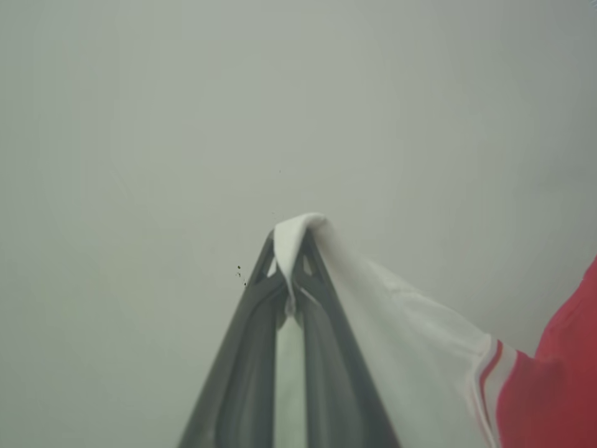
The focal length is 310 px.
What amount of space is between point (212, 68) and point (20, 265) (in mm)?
383

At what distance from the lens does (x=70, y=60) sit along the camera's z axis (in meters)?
0.42

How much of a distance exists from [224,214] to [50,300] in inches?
10.11

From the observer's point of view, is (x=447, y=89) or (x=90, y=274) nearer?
(x=90, y=274)

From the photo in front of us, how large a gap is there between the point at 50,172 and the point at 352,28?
501 mm

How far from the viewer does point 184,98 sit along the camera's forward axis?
0.44 meters

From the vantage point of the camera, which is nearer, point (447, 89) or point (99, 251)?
point (99, 251)

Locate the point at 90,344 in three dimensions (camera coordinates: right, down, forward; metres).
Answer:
(-0.275, 0.160, 0.400)

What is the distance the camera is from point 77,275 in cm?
40.6

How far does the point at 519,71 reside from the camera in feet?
1.88

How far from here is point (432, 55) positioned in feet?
1.57

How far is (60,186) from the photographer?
0.41 meters

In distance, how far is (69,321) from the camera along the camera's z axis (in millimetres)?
398

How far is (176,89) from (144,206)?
0.581ft

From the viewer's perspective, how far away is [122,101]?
16.86 inches

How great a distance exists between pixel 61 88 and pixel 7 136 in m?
0.10

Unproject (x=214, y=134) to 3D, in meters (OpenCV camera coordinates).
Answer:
(-0.120, -0.130, 0.437)

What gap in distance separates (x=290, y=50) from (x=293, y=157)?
170 millimetres

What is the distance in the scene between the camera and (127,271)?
0.42m

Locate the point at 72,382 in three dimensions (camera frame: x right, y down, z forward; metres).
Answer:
(-0.296, 0.209, 0.392)

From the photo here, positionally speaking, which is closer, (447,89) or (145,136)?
(145,136)
